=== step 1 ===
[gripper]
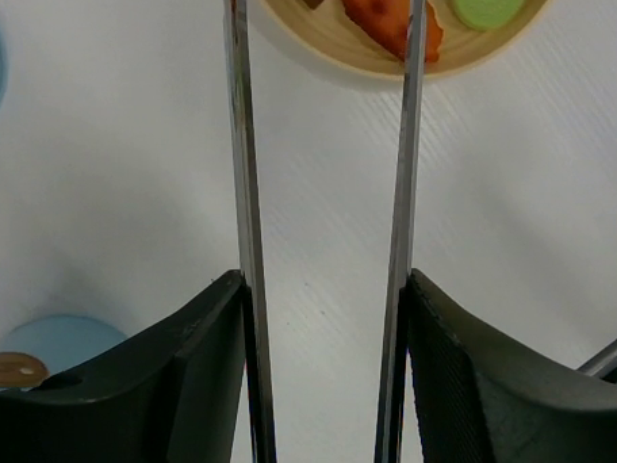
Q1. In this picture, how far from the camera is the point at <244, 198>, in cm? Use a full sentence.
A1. The point at <244, 198> sits 32.5 centimetres from the camera.

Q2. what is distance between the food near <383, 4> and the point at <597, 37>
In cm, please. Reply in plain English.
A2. Straight-line distance, the food near <383, 4> to the point at <597, 37>: 14.2 centimetres.

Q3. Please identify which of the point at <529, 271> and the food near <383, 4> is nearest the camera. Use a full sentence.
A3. Between the point at <529, 271> and the food near <383, 4>, the one closer to the camera is the food near <383, 4>.

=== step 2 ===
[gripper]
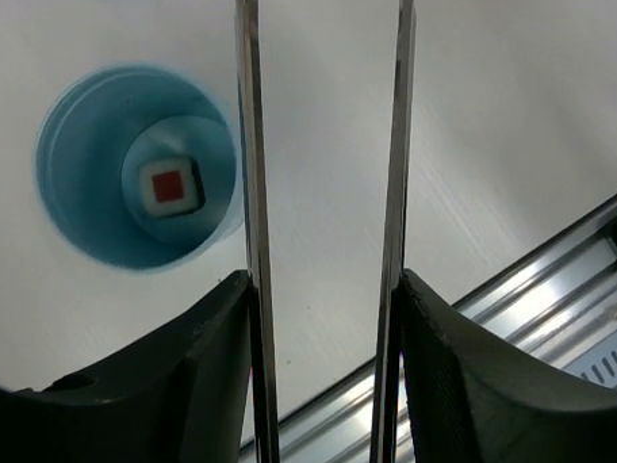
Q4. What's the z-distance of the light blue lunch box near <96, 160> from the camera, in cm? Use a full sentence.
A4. In camera coordinates, the light blue lunch box near <96, 160> has a depth of 35.0 centimetres.

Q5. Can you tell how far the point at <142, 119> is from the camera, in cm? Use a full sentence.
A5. The distance between the lens and the point at <142, 119> is 37.9 centimetres.

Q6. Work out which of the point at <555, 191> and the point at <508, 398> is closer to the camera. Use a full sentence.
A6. For the point at <555, 191> versus the point at <508, 398>, closer to the camera is the point at <508, 398>.

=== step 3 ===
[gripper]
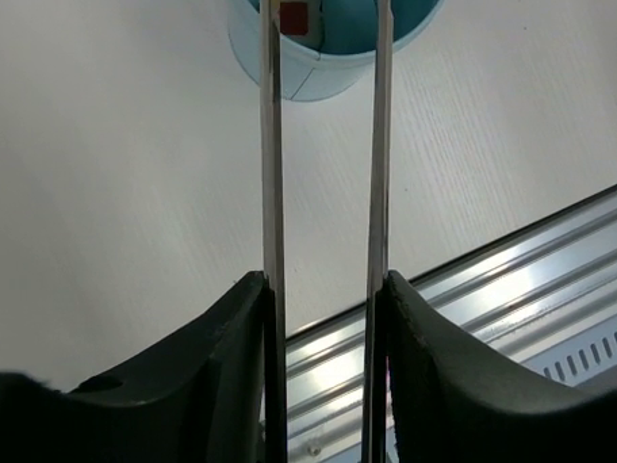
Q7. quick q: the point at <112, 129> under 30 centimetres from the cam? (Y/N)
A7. N.

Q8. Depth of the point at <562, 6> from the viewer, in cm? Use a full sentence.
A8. Looking through the camera, the point at <562, 6> is about 38.7 centimetres away.

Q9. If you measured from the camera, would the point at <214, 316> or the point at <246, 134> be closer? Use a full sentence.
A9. When the point at <214, 316> and the point at <246, 134> are compared by distance to the camera, the closer is the point at <214, 316>.

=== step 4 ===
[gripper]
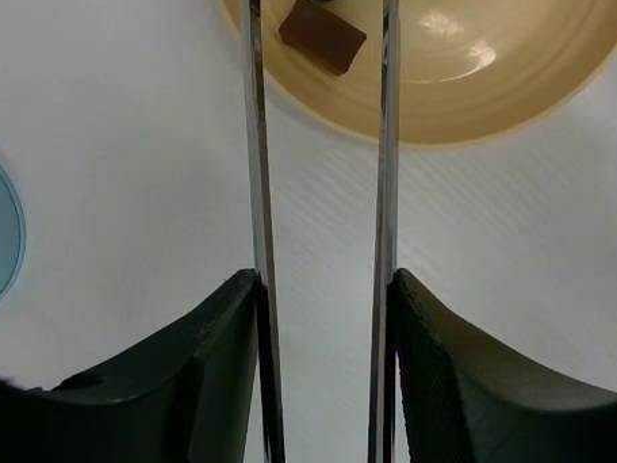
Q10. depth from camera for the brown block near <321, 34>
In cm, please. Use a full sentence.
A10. The brown block near <321, 34> appears at a camera distance of 23.8 centimetres.

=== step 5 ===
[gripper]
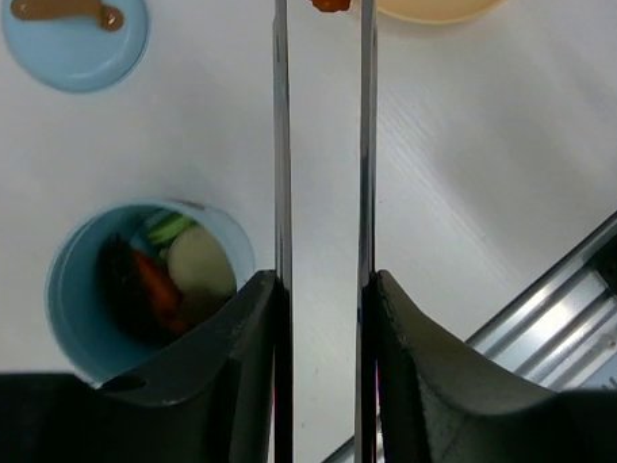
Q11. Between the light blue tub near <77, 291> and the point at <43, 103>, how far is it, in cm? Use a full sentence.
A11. A string stretched from the point at <43, 103> to the light blue tub near <77, 291> would measure 19.1 centimetres.

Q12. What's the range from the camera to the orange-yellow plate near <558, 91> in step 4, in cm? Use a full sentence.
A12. The distance from the camera to the orange-yellow plate near <558, 91> in step 4 comes out to 23.4 centimetres.

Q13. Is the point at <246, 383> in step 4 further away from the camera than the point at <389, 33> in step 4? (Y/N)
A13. N.

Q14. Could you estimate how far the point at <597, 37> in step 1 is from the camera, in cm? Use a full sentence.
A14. Seen from the camera, the point at <597, 37> in step 1 lies at a depth of 32.0 centimetres.

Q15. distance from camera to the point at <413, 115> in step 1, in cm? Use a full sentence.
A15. Along the camera's viewing axis, the point at <413, 115> in step 1 is 32.0 centimetres out.

